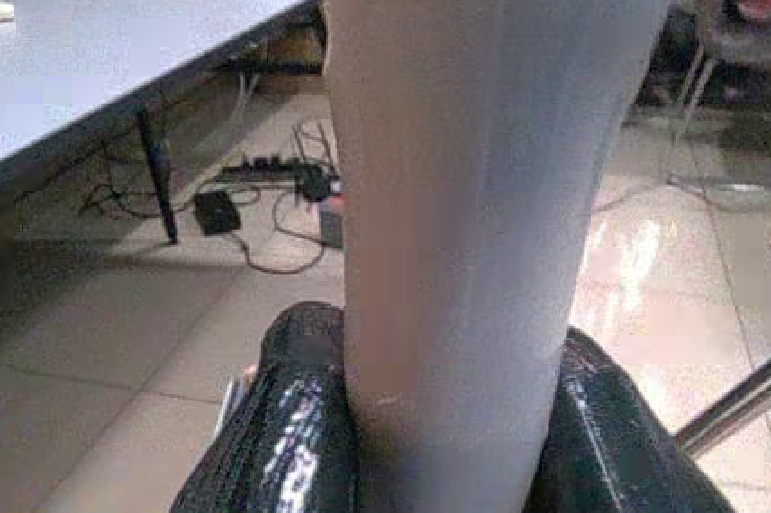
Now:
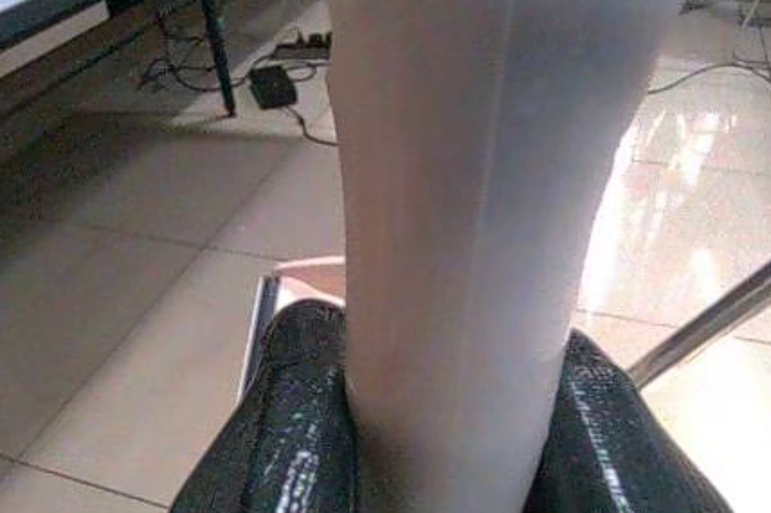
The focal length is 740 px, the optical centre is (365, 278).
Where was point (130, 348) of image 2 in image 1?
[53, 511]
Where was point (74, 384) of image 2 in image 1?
out of view
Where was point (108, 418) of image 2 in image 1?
out of view
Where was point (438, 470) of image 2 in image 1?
moved
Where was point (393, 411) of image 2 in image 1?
on the gripper
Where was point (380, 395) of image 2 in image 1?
on the gripper
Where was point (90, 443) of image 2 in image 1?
out of view
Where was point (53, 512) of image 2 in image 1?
out of view
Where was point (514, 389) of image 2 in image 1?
on the gripper
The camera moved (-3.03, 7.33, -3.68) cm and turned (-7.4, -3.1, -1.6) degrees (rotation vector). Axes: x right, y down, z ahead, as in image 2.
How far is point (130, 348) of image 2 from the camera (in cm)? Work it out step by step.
Match in image 1: (53, 511)
Lens distortion: small
With the camera's turn undone = (53, 511) rotated by (7.4, 3.1, 1.6) degrees = (103, 398)
Shift in y = 398 - 348 = 50 px
Pixels from centre = 398 - 278 = 120 px
Depth = (focal length * move down - pixels from centre * move ahead) / shift = (740 * 7.33 - 120 * (-3.68)) / 50 = (5424.2 - (-441.6)) / 50 = 5865.8 / 50 = 117.3 cm
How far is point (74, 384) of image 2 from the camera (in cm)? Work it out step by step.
Match in image 1: out of view, so can't triangulate
Depth by eye ≈ 109.9 cm
